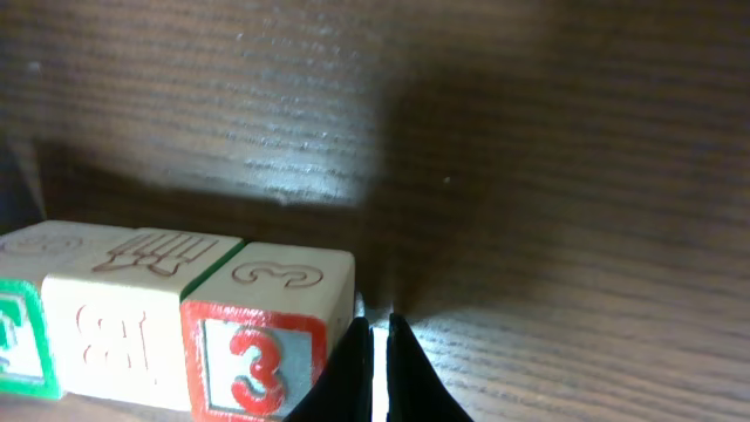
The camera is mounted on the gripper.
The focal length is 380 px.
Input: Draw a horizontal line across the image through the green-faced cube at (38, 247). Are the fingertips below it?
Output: Yes.
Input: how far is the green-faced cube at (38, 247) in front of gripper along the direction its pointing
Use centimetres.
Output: Around 0.6 centimetres.
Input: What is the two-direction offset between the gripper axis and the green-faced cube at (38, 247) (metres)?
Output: 0.079 metres to the left / 0.025 metres up.
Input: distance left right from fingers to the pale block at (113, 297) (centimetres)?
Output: 5.2 centimetres to the left.
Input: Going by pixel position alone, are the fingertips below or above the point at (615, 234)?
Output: Below.
